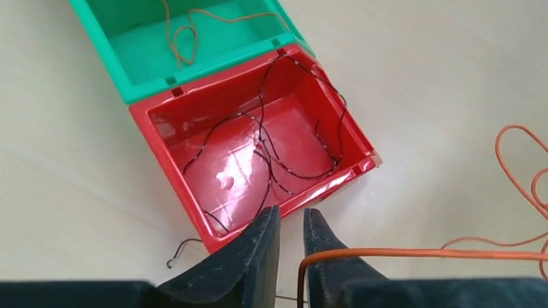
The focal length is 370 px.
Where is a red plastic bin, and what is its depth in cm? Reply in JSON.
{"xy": [223, 186], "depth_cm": 33.0}
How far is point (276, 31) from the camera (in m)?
0.356
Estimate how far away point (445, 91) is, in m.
0.441
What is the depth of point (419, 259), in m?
0.358
